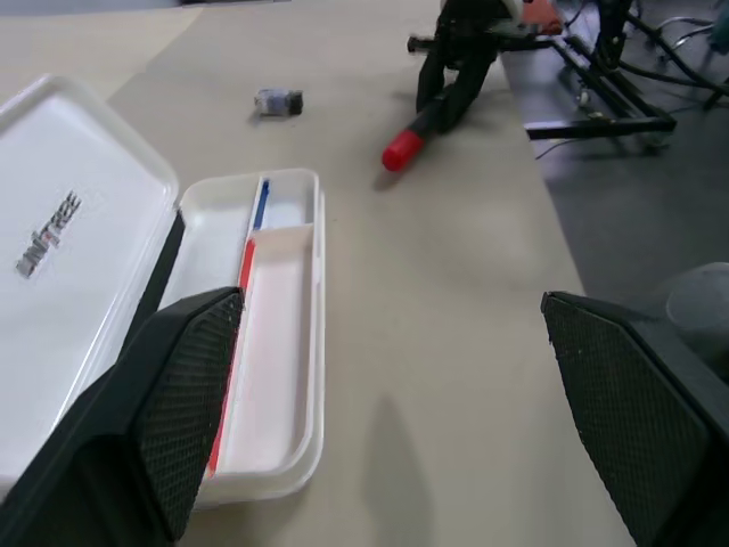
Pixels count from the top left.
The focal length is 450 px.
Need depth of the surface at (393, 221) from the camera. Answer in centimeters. Looks like 25.3 cm.
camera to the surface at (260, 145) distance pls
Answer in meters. Maybe 0.328 m.
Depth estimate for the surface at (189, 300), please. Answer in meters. It's about 0.086 m away.
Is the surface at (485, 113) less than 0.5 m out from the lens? yes
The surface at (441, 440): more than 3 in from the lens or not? yes
